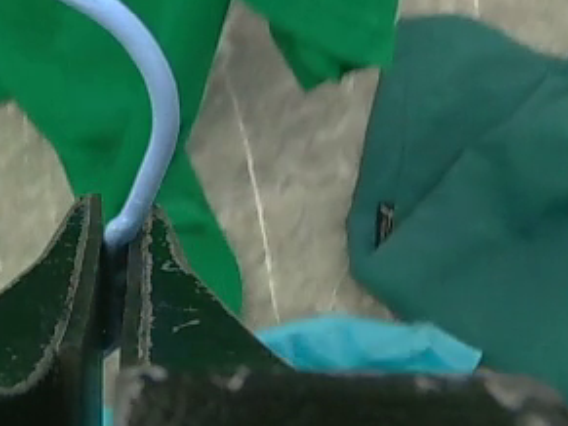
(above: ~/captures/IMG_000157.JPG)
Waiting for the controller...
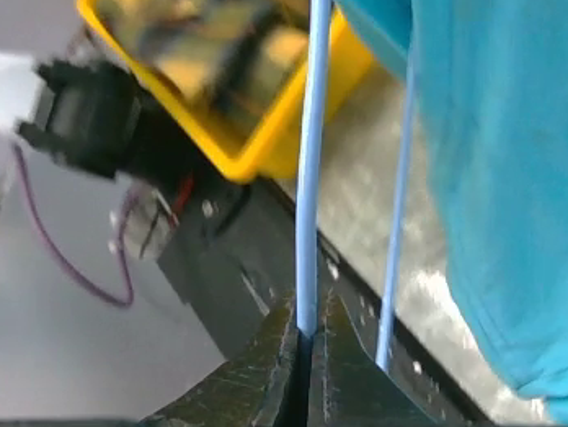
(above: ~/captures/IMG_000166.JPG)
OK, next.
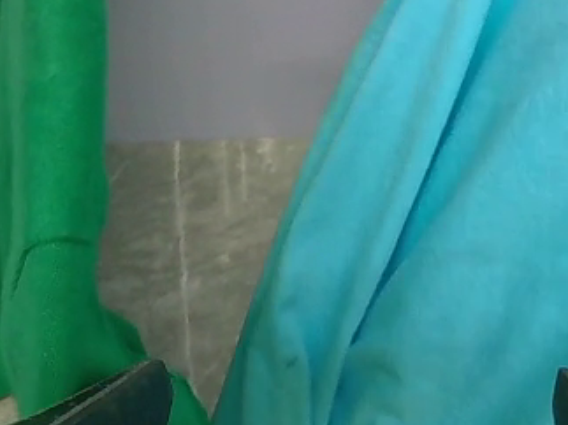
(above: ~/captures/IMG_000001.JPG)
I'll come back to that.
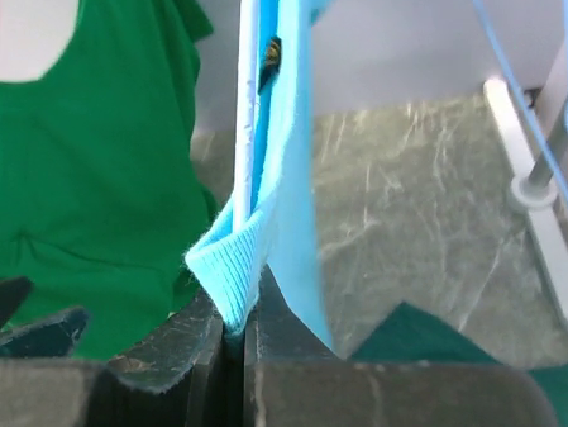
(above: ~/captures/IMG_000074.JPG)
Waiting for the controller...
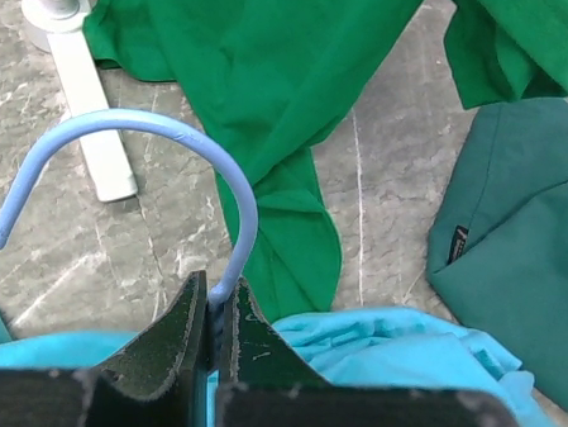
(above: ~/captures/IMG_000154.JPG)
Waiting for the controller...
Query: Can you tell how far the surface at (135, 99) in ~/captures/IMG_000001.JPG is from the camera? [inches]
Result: 25 inches
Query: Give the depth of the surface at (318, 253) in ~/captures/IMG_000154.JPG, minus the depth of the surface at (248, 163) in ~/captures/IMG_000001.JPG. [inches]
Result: -12 inches
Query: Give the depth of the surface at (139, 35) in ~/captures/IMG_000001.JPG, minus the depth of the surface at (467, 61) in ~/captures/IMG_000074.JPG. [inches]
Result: -5 inches
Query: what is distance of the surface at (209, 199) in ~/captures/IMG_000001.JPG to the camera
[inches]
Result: 25 inches
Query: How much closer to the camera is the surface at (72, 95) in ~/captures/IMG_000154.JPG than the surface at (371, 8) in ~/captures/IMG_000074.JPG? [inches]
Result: 10 inches
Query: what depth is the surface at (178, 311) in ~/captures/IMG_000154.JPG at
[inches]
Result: 4 inches
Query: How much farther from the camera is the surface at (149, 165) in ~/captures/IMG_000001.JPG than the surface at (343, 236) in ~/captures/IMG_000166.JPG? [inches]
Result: 7 inches
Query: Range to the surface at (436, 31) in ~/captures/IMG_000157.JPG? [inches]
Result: 25 inches
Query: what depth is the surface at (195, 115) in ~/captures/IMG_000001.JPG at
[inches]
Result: 26 inches
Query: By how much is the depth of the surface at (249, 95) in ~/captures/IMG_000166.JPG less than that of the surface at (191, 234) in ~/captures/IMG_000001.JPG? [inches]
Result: 5 inches
